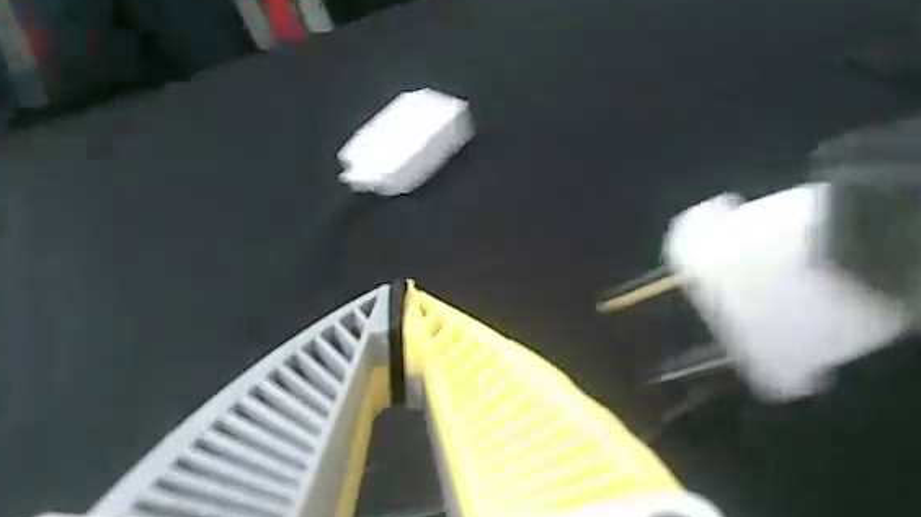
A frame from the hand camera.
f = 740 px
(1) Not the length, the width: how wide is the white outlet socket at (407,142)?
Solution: ~61 mm.
